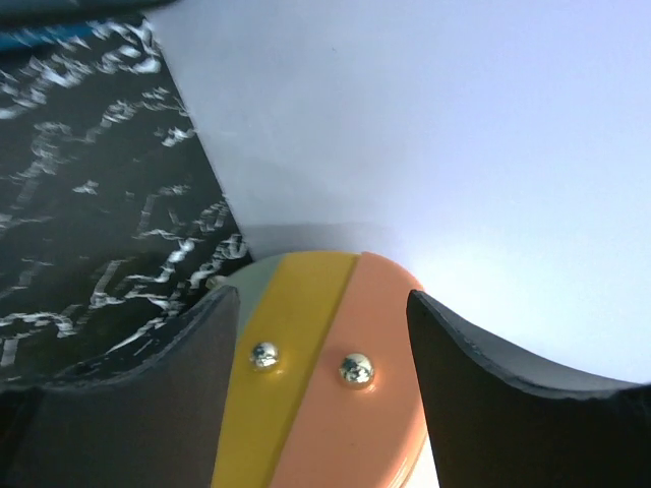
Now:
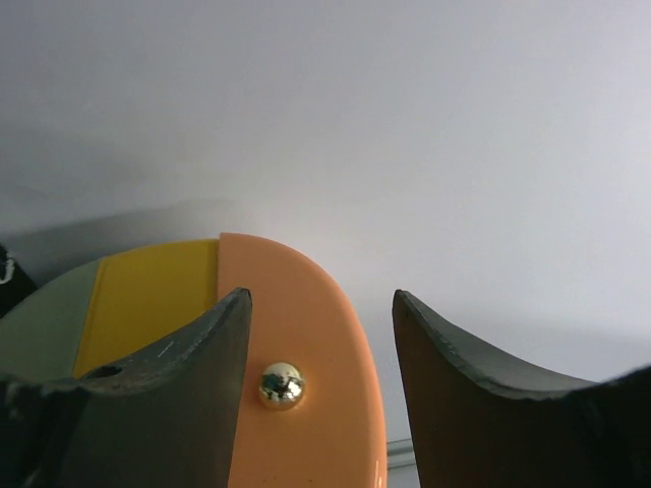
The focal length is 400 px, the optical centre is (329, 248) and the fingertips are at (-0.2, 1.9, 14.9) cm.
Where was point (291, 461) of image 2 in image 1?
[345, 424]
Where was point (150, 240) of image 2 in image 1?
[324, 246]
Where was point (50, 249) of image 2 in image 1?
[265, 240]
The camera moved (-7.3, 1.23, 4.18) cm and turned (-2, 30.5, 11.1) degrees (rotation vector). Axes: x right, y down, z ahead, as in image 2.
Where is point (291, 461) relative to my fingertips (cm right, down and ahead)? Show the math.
Match in image 1: (345, 424)
Lens distortion: small
Corrected for the turn = (345, 424) rotated by (2, -30.5, -11.1) degrees = (156, 440)
Disparity in x = 156 - 291 = -135 px
Pixels from centre = 156 - 329 = -173 px
Depth = (focal length * move right - pixels from centre * move ahead) / disparity = (400 * (-7.3) - (-173) * 4.18) / (-135) = (-2920 - (-723.14)) / (-135) = -2196.86 / (-135) = 16.3 cm
Right of the camera = (x - centre x) * depth / focal length = (291 - 329) * 16.3 / 400 = -1.5 cm
Down from the camera = (y - centre y) * depth / focal length = (461 - 248) * 16.3 / 400 = 8.7 cm
From the fingertips = (right, down, depth) - fingertips = (-1.5, 8.7, 16.3) - (-0.2, 1.9, 14.9) = (-1.3, 6.8, 1.4) cm
Would closing now pinch that exact spot? no
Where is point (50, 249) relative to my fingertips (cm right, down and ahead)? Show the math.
Match in image 1: (265, 240)
Lens distortion: too large to triangulate
Depth ≈ 30.8 cm
Right of the camera ≈ -21.8 cm
Down from the camera ≈ 0.1 cm
From the fingertips = (right, down, depth) - fingertips = (-21.8, 0.1, 30.8) - (-0.2, 1.9, 14.9) = (-21.6, -1.8, 15.9) cm
Would closing now pinch that exact spot? no
